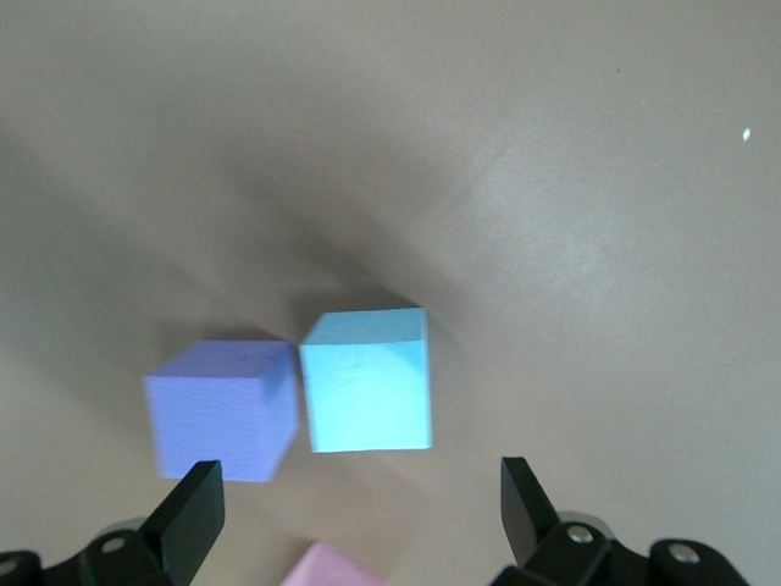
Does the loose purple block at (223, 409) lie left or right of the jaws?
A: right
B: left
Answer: B: left
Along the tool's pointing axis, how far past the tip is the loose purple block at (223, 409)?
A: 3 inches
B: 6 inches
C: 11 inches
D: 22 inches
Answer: A: 3 inches
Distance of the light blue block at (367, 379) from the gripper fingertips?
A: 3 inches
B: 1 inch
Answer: A: 3 inches
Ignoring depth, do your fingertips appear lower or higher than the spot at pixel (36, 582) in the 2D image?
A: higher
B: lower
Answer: A: higher
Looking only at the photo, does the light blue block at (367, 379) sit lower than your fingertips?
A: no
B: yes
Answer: A: no
